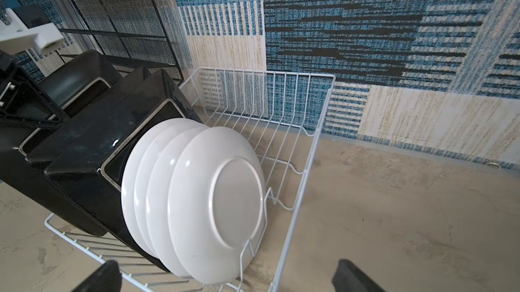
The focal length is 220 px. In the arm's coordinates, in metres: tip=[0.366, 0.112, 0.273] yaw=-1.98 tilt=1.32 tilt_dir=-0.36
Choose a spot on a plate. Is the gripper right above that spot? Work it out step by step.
Plate: pixel (212, 153)
Going straight down, the gripper lands: below the image
Error right in the image ~ -0.026 m
Error up in the image ~ 0.143 m
Image right, in the arm's axes = (cos(yaw), sin(yaw)) = (cos(-1.98), sin(-1.98)) = (-0.398, -0.917)
Image up, in the arm's axes = (-sin(yaw), cos(yaw)) = (0.917, -0.398)
Move = error right * image right + error up * image up = -0.026 * (-0.398, -0.917) + 0.143 * (0.917, -0.398) = (0.141, -0.033) m
Target = tip + move = (0.366, 0.112) + (0.141, -0.033) = (0.507, 0.079) m
Distance to move = sqrt(0.141**2 + (-0.033)**2) = 0.145 m
Lined up (within 0.02 m)? 0.145 >= 0.02, so no
